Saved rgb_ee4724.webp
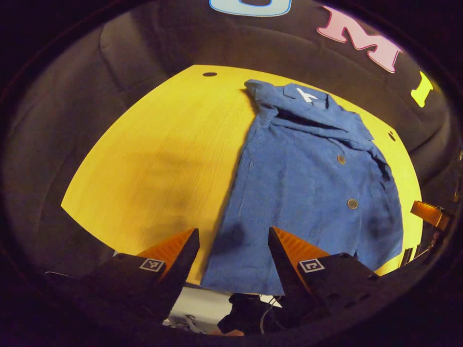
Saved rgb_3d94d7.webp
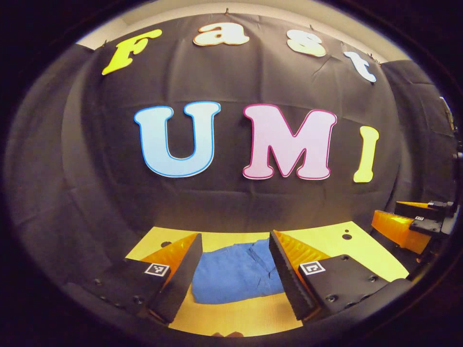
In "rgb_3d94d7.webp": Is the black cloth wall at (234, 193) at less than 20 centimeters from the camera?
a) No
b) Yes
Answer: a)
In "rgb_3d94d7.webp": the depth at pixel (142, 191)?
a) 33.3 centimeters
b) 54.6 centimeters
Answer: b)
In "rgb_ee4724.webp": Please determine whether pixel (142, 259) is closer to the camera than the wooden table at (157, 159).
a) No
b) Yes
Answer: b)
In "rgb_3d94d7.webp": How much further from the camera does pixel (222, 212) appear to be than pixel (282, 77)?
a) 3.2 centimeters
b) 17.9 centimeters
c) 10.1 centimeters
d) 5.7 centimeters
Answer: b)
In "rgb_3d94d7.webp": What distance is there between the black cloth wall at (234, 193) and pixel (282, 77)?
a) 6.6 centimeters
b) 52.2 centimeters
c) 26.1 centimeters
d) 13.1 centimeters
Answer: b)
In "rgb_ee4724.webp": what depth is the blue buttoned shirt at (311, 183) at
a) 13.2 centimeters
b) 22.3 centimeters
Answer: b)
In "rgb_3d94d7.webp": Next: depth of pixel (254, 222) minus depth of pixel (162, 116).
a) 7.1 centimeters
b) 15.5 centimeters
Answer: b)
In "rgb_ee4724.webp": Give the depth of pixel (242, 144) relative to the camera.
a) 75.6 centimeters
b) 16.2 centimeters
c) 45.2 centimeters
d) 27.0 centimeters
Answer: d)
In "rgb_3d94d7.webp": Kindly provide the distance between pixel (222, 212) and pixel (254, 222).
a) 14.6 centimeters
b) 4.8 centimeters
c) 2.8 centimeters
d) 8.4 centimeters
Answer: a)
